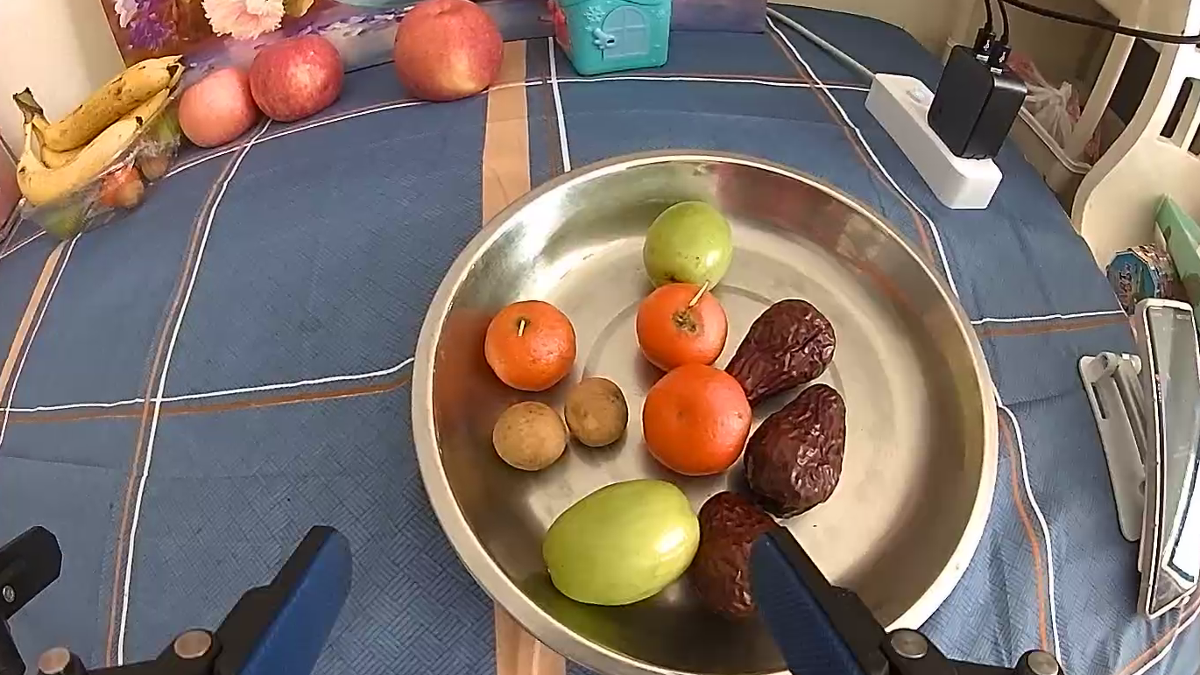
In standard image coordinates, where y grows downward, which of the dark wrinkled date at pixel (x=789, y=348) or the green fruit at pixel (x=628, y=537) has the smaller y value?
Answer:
the dark wrinkled date
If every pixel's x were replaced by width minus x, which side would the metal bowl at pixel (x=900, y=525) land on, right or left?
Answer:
left
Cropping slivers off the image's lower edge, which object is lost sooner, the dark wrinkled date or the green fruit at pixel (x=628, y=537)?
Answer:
the green fruit
